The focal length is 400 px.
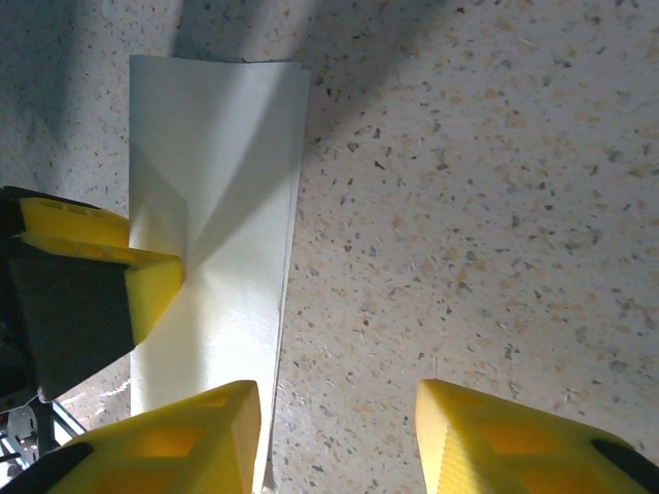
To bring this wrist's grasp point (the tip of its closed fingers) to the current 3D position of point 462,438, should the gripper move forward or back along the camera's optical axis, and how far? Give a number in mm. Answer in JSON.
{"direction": "back", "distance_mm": 29}

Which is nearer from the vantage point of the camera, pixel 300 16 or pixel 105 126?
pixel 300 16

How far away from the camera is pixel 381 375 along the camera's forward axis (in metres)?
0.143

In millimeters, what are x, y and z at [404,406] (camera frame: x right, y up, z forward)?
(25, -54, 139)

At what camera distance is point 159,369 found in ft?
0.747

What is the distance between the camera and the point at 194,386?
0.211 m

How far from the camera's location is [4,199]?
0.560 feet

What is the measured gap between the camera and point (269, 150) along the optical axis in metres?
0.157

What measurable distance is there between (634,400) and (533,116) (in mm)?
77

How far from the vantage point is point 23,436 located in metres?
0.353

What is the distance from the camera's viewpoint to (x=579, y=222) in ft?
0.334

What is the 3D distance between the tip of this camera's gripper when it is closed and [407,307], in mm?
49

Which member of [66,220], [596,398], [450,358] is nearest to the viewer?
[596,398]

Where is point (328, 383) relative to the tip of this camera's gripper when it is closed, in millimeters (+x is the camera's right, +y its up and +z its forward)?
(-2, -17, 64)

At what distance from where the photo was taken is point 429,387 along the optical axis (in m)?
0.084

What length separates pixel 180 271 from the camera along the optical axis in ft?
0.607

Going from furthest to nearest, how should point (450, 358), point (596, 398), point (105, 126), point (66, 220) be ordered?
point (105, 126), point (66, 220), point (450, 358), point (596, 398)

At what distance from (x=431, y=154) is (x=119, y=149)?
0.178 m

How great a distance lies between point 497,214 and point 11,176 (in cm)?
36.3

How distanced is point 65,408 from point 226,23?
0.320 m

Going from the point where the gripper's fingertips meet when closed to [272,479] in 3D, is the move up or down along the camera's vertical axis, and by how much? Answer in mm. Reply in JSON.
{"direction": "down", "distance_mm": 71}

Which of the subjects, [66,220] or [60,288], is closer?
[60,288]

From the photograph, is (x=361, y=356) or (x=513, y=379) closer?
(x=513, y=379)

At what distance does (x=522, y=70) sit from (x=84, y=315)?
6.30 inches

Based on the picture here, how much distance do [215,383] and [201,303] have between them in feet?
0.134

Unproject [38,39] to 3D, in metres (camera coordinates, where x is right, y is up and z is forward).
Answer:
(-0.187, 0.135, 0.255)

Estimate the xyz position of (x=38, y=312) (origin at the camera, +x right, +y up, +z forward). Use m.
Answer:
(-0.098, -0.020, 0.133)
